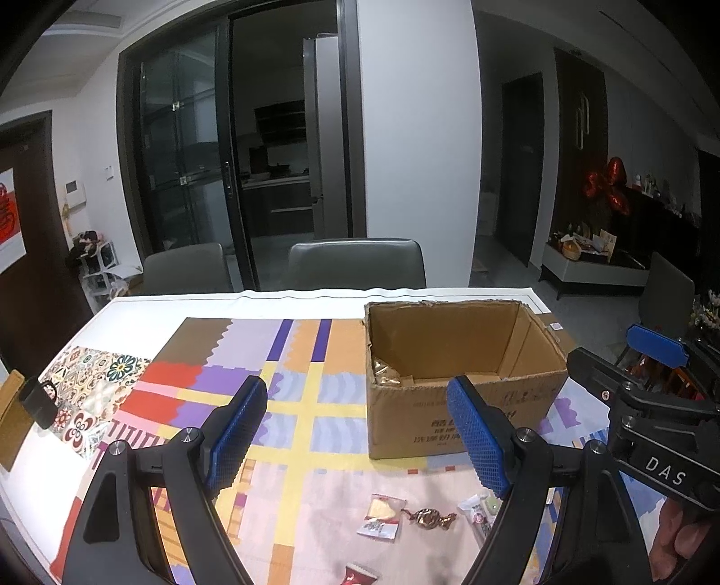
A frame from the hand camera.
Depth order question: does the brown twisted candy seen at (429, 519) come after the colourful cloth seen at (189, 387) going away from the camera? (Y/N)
N
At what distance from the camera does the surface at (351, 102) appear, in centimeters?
104.8 centimeters
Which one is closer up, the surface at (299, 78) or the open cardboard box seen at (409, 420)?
the open cardboard box seen at (409, 420)
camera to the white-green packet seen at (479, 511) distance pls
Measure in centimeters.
23.8 centimeters
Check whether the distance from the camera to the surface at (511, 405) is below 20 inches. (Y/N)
Y
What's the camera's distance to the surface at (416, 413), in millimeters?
258 millimeters
